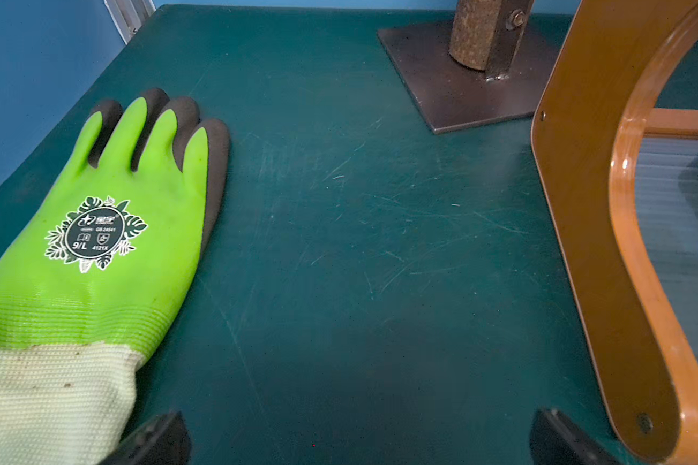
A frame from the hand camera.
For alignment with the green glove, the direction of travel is left.
